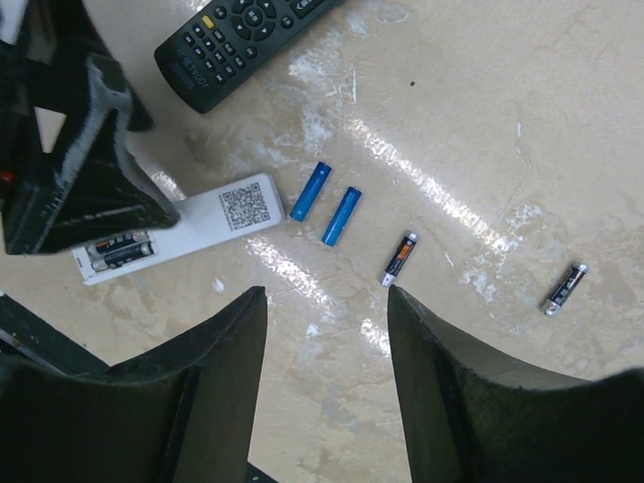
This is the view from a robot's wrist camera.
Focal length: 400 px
Pixel column 269, row 376 appears at a camera distance of 30.4 centimetres.
In camera coordinates, pixel column 251, row 245 has a depth of 28.5 centimetres.
Seen from the camera, pixel column 234, row 21 lies at a depth of 23.6 centimetres.
The range from the camera to pixel column 395, row 272 is 27.6 centimetres.
